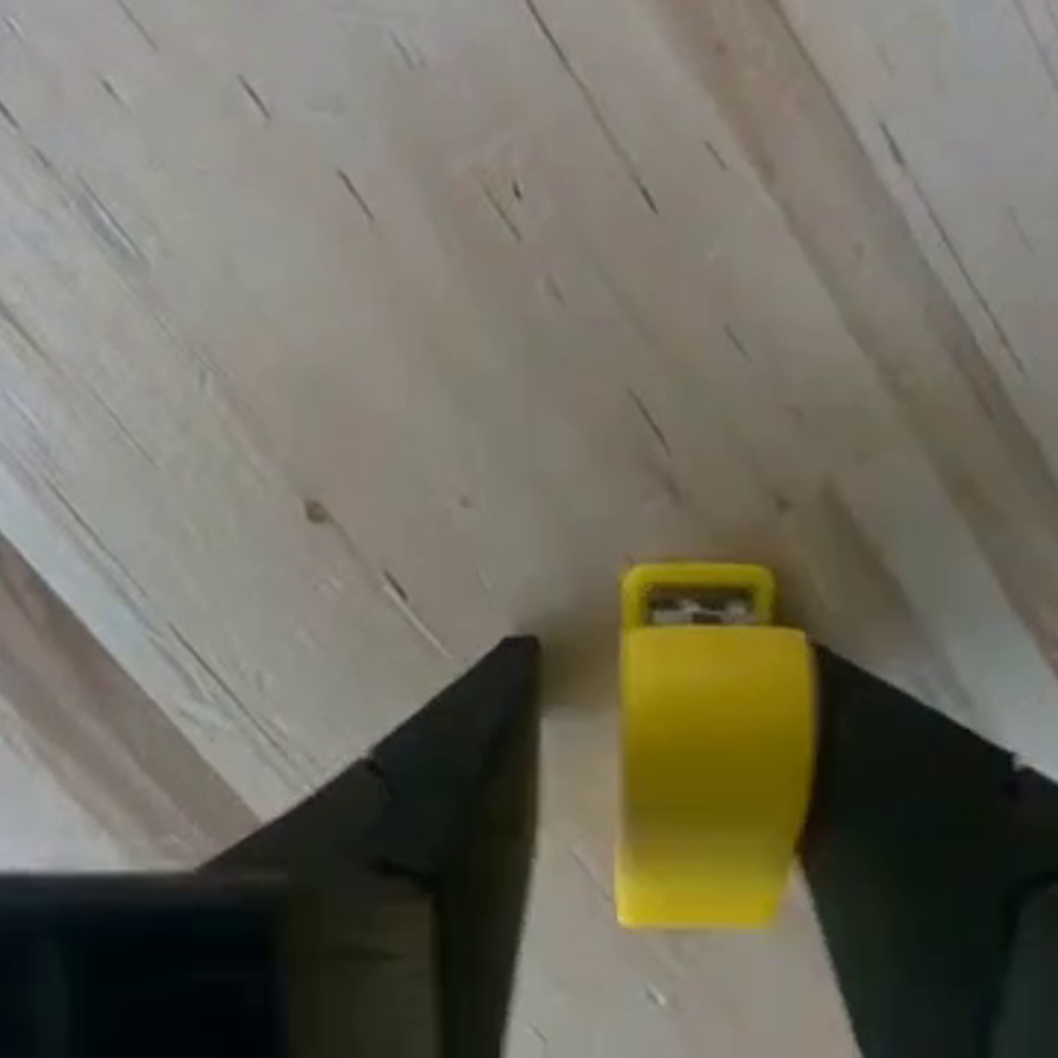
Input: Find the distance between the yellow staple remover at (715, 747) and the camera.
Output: 8.6cm
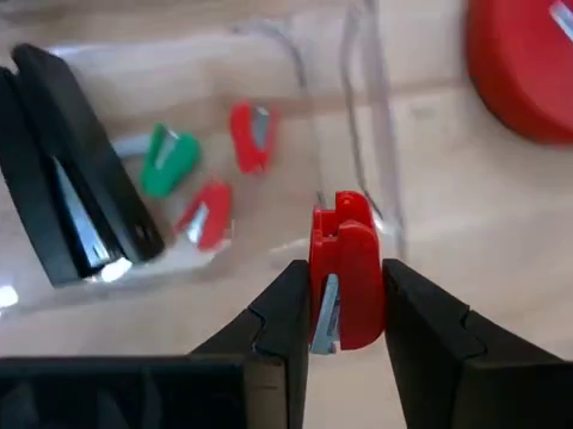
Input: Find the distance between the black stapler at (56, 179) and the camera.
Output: 19.9cm
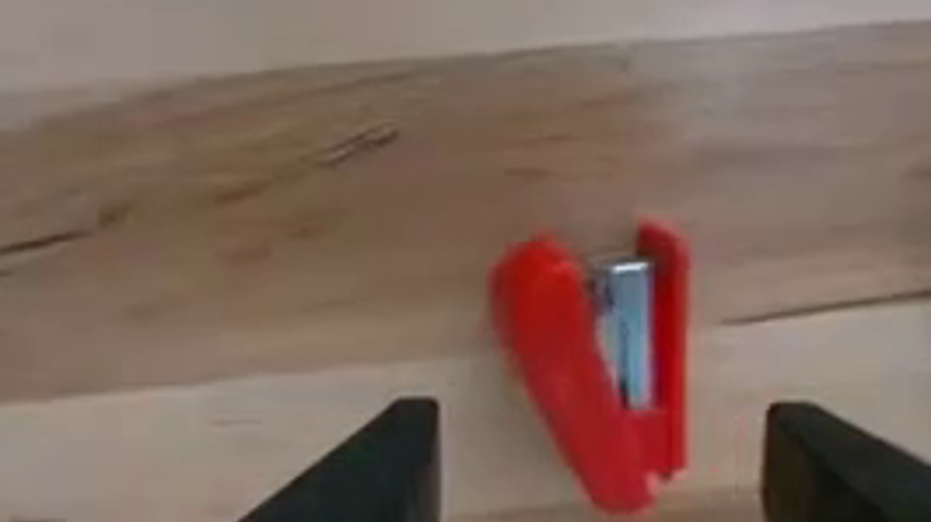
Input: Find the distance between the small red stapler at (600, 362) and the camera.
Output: 16.3cm
